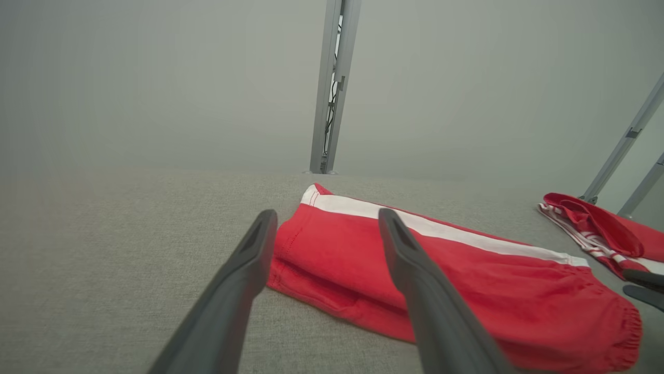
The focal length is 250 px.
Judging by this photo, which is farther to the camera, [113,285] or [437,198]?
[437,198]

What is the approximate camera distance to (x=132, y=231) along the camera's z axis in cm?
24.8

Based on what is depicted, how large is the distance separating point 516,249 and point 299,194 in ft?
0.864

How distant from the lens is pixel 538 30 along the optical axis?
2.065 ft

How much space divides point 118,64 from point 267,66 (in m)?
0.322

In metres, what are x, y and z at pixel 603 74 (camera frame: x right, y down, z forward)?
(0.823, -0.381, 0.712)

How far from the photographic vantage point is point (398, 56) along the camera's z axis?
2.039 ft

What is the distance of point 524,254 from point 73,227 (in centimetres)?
45.6

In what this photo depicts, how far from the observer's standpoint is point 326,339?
183 mm

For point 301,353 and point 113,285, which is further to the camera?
point 113,285

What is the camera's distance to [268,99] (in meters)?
0.622

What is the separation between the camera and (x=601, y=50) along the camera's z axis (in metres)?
0.673

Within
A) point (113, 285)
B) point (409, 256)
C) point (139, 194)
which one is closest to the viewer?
point (409, 256)

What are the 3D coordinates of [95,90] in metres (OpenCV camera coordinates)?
(-0.531, -0.250, 0.548)

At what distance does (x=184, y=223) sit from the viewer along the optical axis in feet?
0.881

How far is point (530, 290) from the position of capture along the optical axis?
0.695 ft

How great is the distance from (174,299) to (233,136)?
538 mm

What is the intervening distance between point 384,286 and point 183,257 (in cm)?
17.8

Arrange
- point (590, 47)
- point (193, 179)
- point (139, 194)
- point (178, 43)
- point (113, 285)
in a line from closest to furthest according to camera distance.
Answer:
point (113, 285) < point (139, 194) < point (193, 179) < point (178, 43) < point (590, 47)

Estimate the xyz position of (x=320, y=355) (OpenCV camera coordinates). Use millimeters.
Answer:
(-7, 107, 174)

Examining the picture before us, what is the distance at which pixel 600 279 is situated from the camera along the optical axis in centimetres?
27.9

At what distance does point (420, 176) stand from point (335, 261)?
26.70 inches

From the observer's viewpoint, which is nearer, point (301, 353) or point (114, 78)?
point (301, 353)
